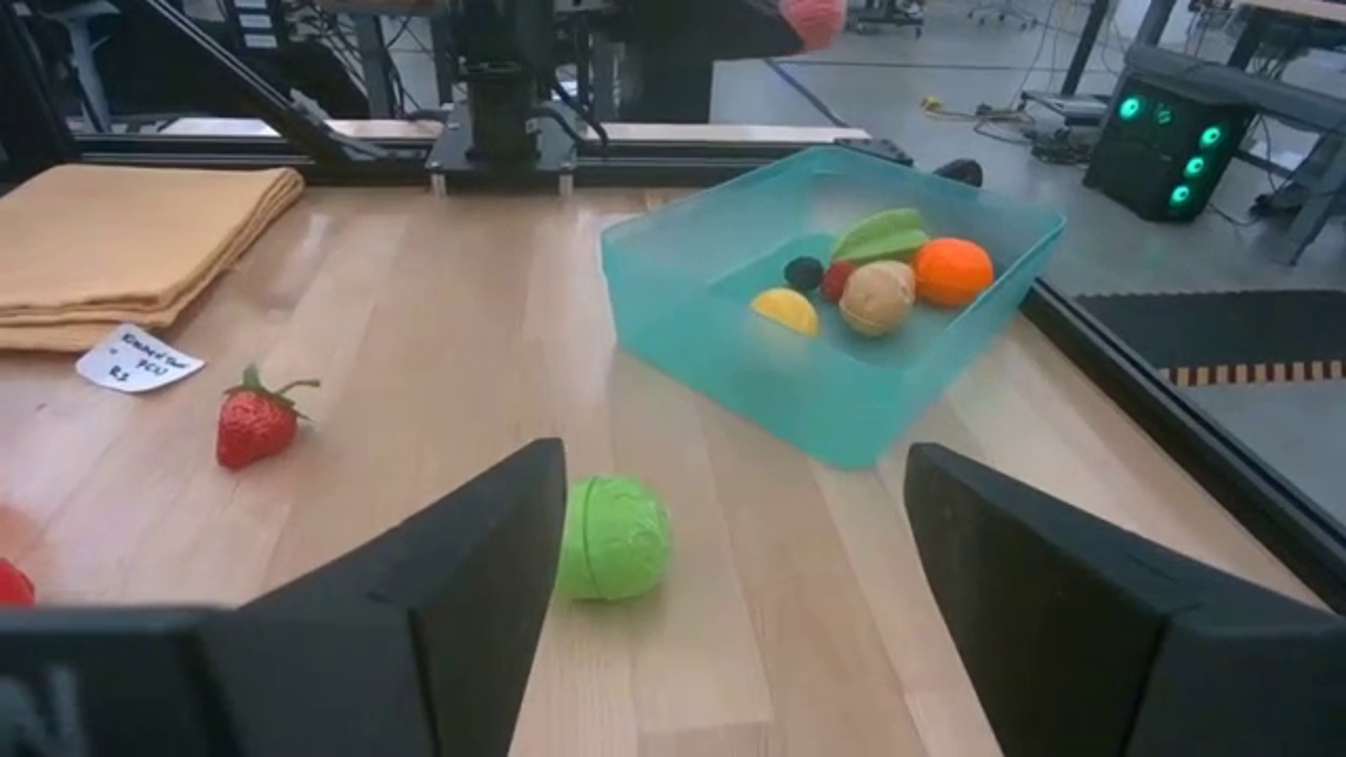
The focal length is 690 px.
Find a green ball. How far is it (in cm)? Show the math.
Pixel: (613, 535)
Opposite edges: (613, 476), (613, 600)
Size in pixels = 600 − 476 = 124 px
Actual size ≈ 4.6 cm
Distance from the camera = focal length × actual size ÷ size in pixels = 690 × 4.6 ÷ 124 = 25.6 cm
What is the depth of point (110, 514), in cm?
28.5
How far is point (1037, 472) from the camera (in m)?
0.342
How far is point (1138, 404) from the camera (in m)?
0.374
